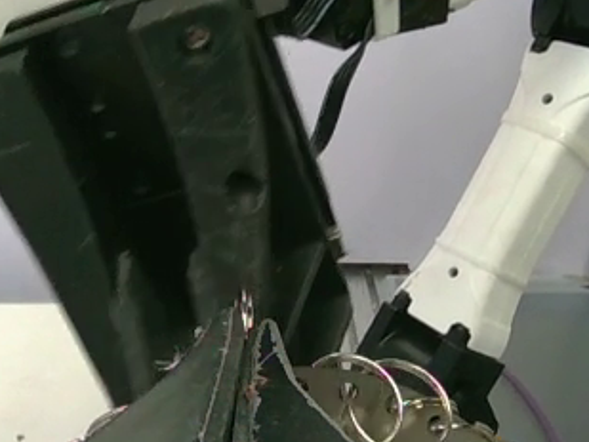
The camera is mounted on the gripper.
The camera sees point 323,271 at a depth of 20 centimetres.
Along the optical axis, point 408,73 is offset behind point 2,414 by 11 centimetres.
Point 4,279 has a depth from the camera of 79 centimetres.
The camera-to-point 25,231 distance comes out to 17 centimetres.
